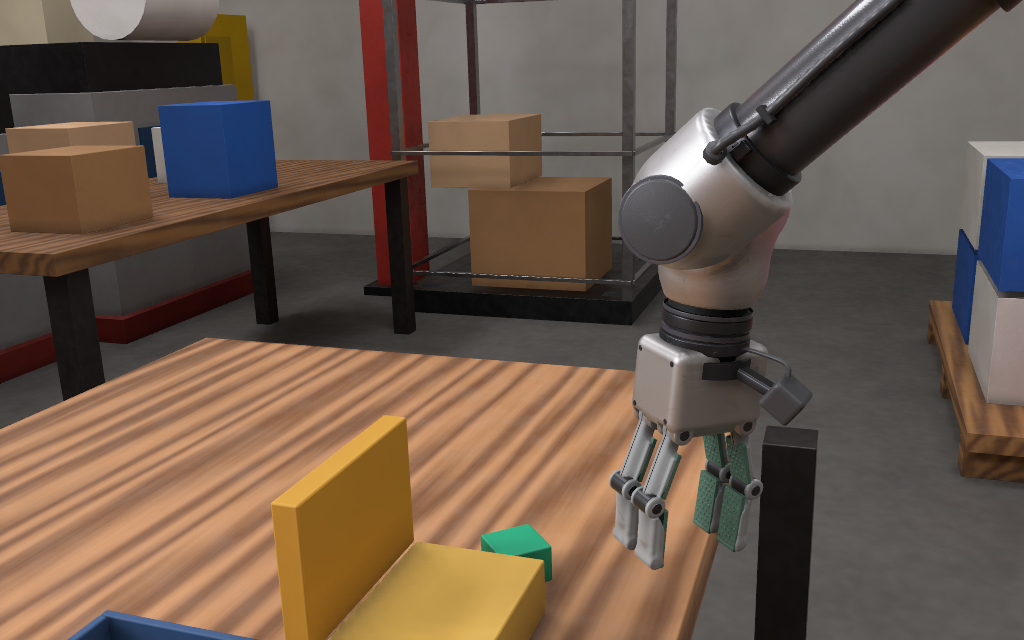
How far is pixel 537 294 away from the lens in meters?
4.692

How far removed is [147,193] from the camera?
9.587ft

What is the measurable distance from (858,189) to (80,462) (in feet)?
18.212

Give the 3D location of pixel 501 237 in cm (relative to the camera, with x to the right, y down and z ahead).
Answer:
(-5.2, -41.0, 474.8)

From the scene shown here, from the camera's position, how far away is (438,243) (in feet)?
22.098

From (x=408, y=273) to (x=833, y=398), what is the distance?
1.979 metres

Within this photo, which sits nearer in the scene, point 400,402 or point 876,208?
point 400,402

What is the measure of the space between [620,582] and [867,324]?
153.69 inches

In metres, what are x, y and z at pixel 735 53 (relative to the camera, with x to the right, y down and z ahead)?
(1.395, -1.663, 5.960)

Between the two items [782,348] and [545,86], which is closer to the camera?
[782,348]

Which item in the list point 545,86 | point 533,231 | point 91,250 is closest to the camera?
point 91,250

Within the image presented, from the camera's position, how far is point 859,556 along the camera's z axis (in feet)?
7.925

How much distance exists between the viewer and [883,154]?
19.126ft

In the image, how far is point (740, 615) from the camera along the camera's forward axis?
2.179 m

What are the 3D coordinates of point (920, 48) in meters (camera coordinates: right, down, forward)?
(0.211, -0.140, 0.493)

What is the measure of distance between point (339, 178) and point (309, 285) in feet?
6.117

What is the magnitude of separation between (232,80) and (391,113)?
2.550 meters

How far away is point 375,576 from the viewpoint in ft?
2.547

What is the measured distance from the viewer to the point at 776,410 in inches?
24.91

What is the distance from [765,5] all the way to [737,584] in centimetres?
447.0

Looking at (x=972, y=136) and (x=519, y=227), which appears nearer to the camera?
(x=519, y=227)

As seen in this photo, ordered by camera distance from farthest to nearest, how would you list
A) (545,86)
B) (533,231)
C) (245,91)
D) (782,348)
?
(245,91)
(545,86)
(533,231)
(782,348)

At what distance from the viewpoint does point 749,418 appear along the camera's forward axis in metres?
0.684
